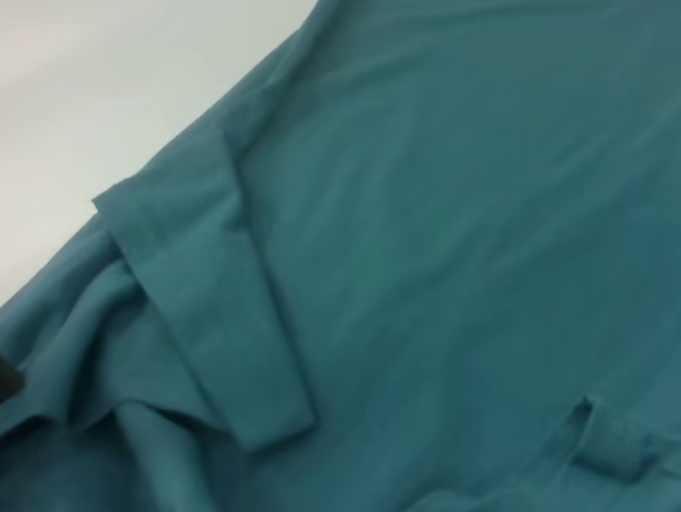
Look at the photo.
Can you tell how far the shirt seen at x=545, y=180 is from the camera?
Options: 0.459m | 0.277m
0.459m
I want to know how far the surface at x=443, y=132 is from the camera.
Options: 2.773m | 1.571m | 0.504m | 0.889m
0.504m
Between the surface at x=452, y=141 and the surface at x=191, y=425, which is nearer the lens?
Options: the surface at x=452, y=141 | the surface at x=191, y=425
the surface at x=191, y=425
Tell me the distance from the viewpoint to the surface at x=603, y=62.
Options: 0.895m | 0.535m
0.535m
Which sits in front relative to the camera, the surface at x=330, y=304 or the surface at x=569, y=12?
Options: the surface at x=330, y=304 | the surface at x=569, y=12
the surface at x=330, y=304
